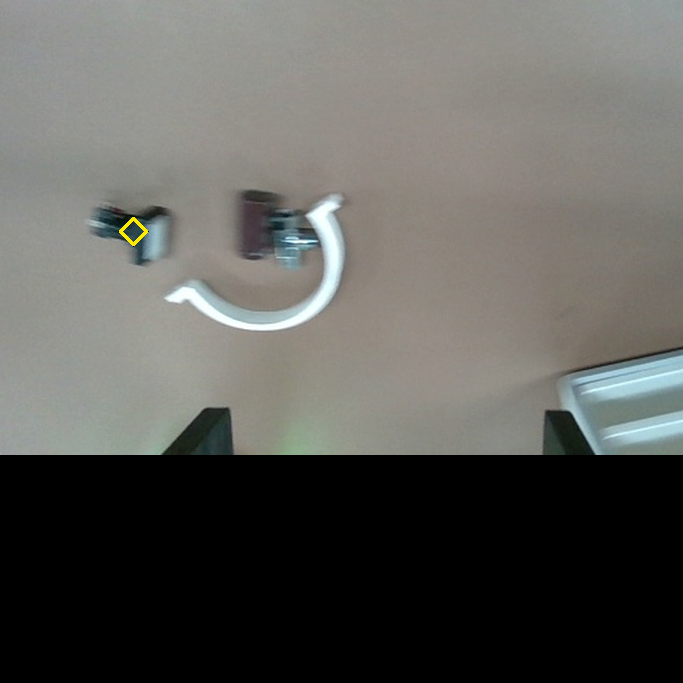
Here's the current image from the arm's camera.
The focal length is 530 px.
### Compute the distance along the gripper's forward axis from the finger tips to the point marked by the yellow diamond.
About 323 mm

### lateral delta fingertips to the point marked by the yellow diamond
254 mm left

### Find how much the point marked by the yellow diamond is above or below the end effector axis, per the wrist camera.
41 mm up

